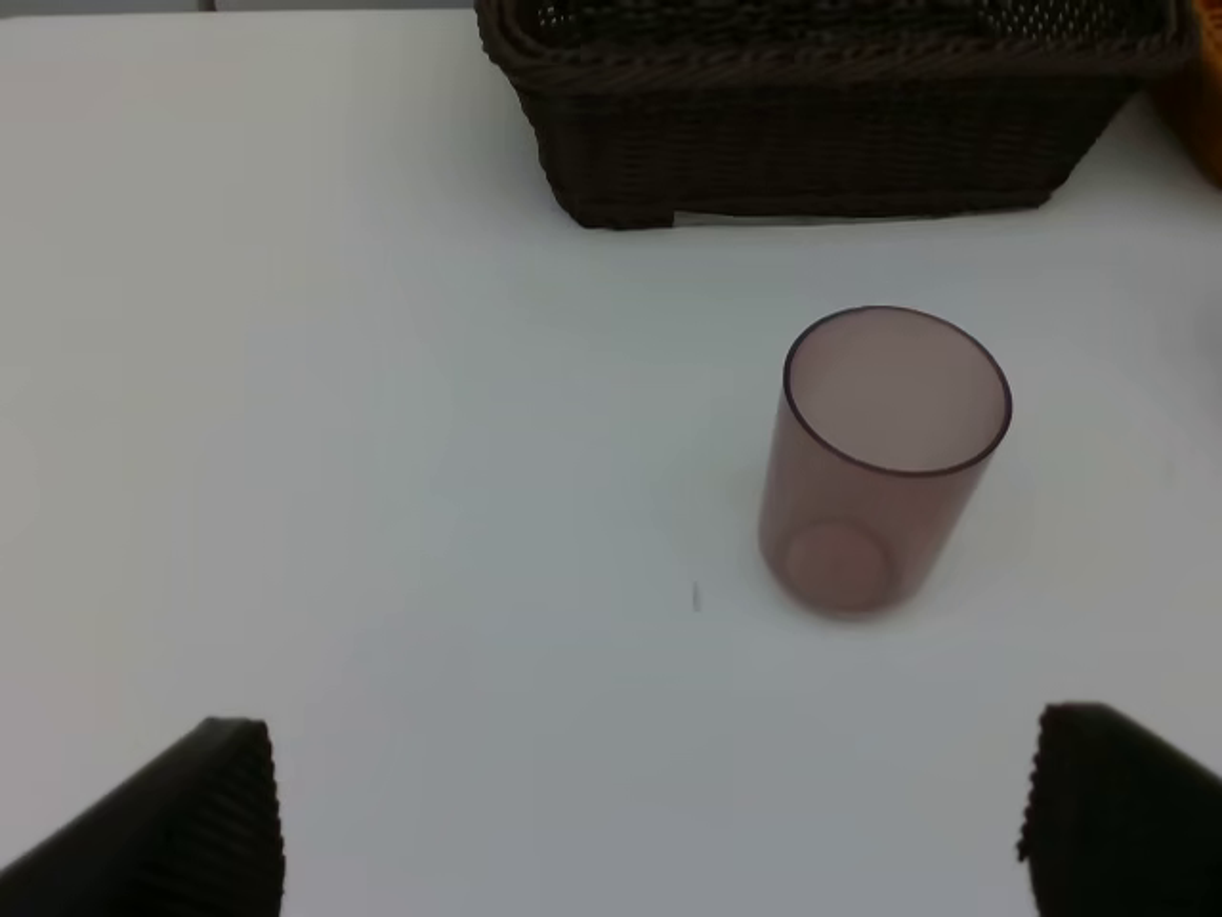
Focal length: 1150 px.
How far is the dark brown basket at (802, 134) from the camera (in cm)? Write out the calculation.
Actual size ~ 24.8 cm
Edge pixels: (526, 114), (1114, 114)
Size in the image = 1114 - 526 = 588 px
Depth = focal length * actual size / size in the image = 1150 * 24.8 / 588 = 48.5 cm
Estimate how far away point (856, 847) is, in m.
0.360
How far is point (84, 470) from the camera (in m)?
0.435
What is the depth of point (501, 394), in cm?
46.8
